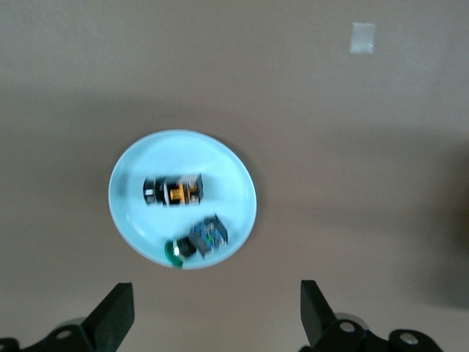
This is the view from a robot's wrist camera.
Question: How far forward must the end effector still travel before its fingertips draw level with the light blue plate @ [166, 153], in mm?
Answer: That'd be 194mm.

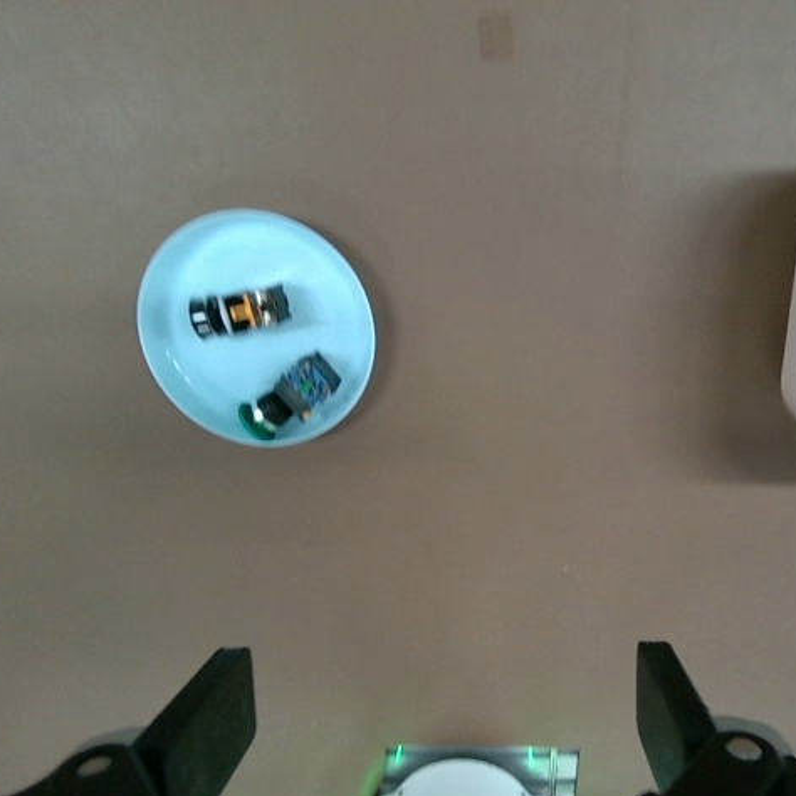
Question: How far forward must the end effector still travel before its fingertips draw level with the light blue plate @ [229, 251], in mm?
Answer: That'd be 353mm.

